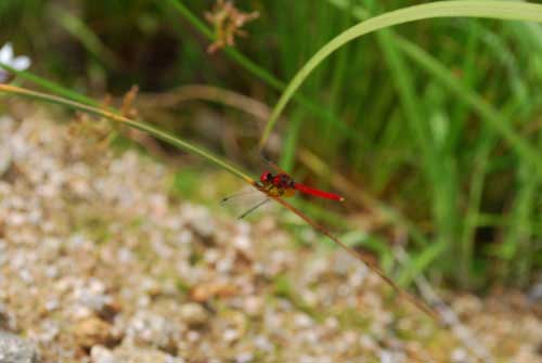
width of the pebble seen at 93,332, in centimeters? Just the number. 1.0
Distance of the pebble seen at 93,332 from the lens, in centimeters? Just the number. 34.5
